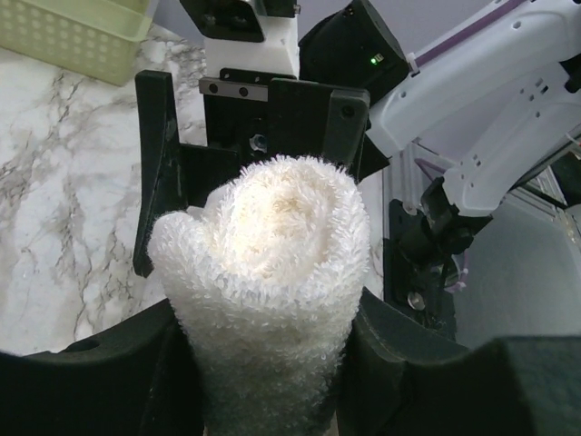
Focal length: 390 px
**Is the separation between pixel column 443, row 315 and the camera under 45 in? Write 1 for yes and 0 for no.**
1

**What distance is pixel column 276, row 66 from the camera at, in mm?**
It's 242 mm away.

